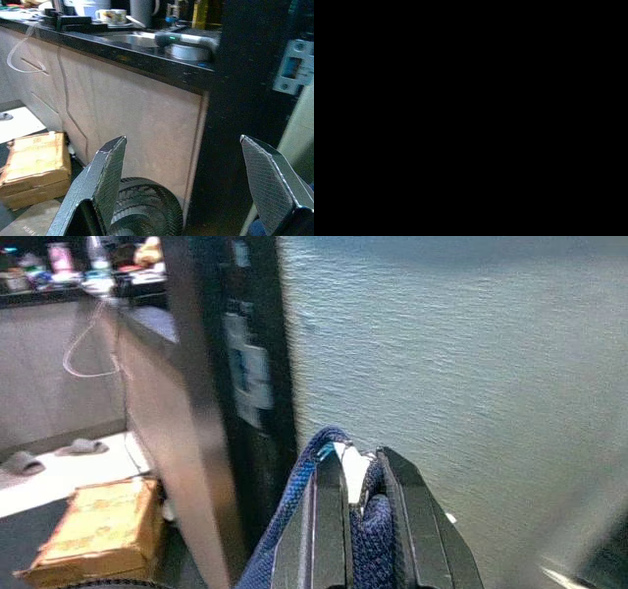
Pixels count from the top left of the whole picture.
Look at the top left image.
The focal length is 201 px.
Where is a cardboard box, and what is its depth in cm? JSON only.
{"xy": [34, 165], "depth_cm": 97.4}
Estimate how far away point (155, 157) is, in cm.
65.2
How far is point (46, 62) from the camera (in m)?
1.073
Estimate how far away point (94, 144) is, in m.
0.986
